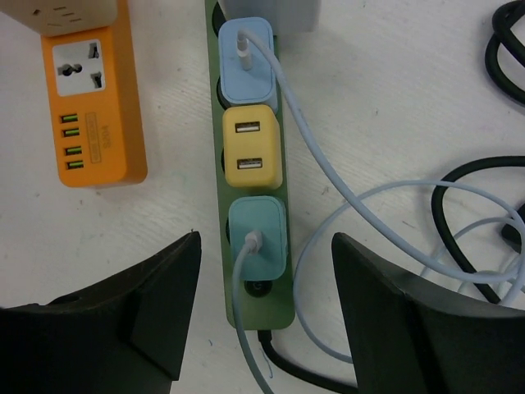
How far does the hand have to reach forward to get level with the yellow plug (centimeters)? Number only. 4.8
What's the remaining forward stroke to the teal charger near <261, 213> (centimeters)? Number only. 1.7
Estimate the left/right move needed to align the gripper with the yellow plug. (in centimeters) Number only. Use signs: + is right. -0.8
